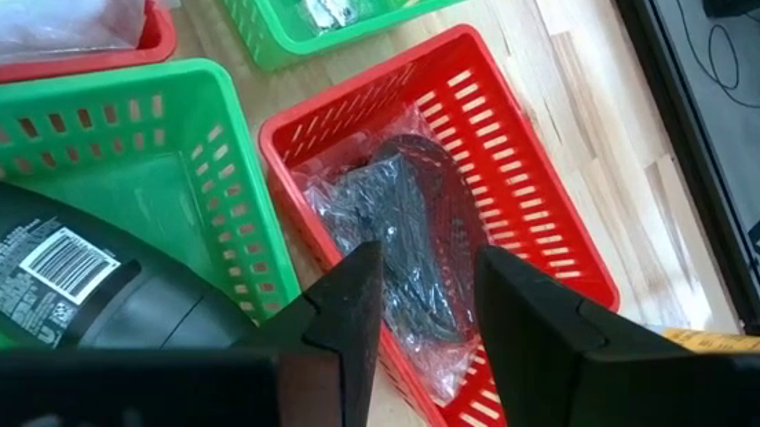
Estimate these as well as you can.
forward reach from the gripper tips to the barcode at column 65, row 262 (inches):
0.8
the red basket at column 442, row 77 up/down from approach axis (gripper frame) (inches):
up: 1.1
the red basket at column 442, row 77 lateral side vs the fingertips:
right
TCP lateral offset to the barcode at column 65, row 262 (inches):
left: 4.2
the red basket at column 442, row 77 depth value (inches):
8.4
